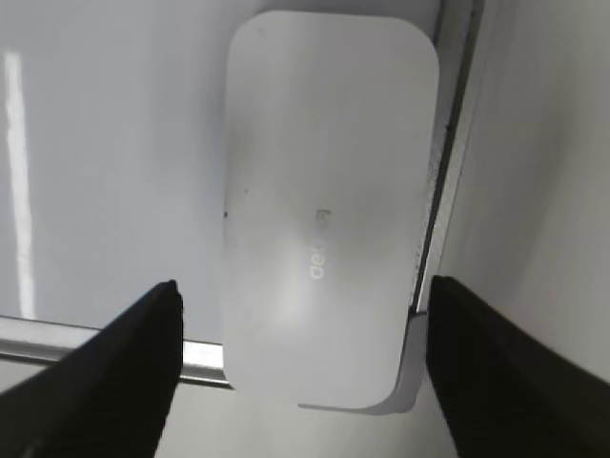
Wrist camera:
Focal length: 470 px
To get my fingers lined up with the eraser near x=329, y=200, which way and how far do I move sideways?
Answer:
right by 10 millimetres
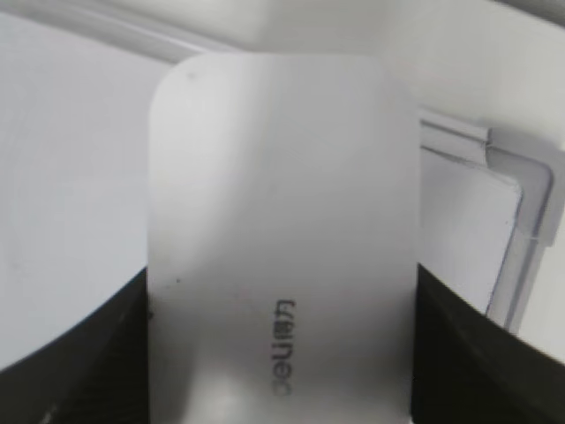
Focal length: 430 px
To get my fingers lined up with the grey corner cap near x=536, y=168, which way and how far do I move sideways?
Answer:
right by 135 millimetres
